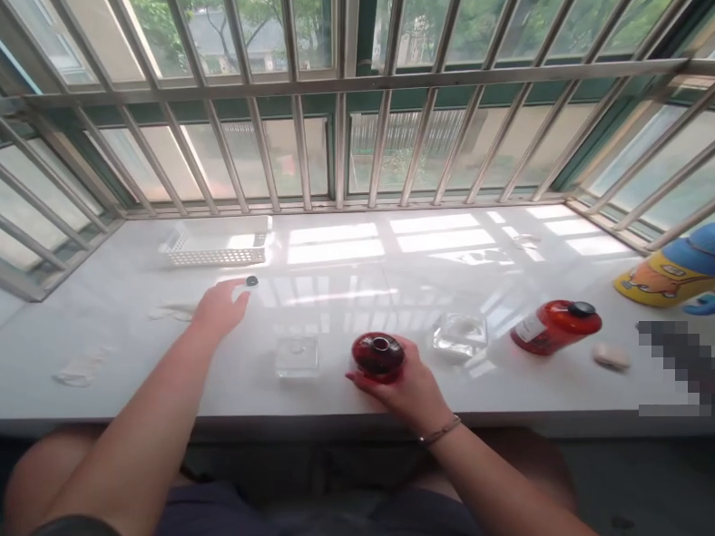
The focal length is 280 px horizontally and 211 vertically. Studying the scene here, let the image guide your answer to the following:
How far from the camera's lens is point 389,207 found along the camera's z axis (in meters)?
0.87

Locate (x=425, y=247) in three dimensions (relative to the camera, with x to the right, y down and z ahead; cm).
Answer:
(16.8, -7.3, 74.6)

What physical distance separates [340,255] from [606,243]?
2.241 feet

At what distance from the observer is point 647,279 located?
2.062 feet

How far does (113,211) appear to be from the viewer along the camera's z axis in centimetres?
77.3

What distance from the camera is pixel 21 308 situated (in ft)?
1.70

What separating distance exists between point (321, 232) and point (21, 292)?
73.0 cm

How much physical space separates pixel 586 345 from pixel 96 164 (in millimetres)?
1239

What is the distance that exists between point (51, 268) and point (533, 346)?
1070mm

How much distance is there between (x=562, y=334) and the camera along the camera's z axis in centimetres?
49.7

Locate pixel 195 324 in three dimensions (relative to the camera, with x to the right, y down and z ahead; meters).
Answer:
(-0.258, 0.119, 0.423)

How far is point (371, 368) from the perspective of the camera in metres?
0.41

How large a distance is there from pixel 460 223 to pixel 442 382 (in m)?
0.54

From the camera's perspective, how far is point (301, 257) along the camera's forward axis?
707 mm

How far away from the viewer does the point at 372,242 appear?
0.76m

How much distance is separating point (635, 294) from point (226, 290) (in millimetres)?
801

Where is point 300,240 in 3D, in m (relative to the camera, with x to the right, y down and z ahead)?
(-0.158, -0.101, 0.748)

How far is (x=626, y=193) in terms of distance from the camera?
82.0 centimetres
